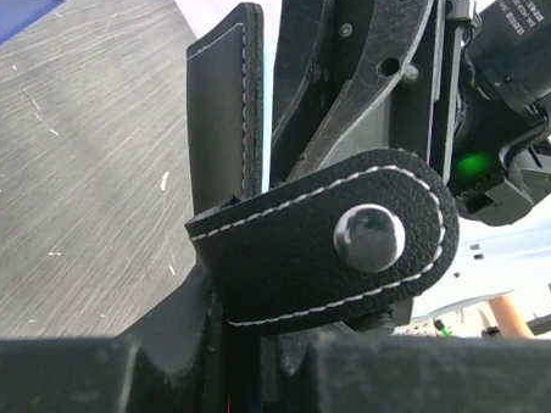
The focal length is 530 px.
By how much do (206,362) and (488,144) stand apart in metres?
0.27

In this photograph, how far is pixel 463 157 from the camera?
315mm

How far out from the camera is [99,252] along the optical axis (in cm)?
36.2

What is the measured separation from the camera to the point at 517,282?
1.578ft

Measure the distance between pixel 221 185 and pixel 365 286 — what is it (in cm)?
4.3

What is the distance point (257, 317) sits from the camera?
83 mm

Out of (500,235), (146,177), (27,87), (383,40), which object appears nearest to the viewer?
(383,40)

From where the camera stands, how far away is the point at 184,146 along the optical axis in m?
0.54

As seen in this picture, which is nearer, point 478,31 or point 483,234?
point 478,31

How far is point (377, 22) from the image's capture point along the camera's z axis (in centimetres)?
20.1

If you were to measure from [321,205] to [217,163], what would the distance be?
4.0 cm

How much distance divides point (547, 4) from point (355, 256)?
0.24 meters

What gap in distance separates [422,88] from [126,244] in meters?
0.26

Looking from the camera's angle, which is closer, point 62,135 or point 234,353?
point 234,353

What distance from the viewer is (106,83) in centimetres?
45.5

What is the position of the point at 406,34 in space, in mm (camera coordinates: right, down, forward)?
(48, -64, 195)

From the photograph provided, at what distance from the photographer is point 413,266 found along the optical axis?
2.95 inches

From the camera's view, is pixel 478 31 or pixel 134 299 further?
pixel 134 299

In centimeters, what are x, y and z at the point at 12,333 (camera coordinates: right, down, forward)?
(-13.9, 6.7, 27.4)

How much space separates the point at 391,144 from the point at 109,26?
386mm

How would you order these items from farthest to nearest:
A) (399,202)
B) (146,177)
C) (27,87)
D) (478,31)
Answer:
(146,177) > (27,87) > (478,31) > (399,202)

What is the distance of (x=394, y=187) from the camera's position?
0.07 meters

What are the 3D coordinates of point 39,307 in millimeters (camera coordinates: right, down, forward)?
(-136, 58, 298)
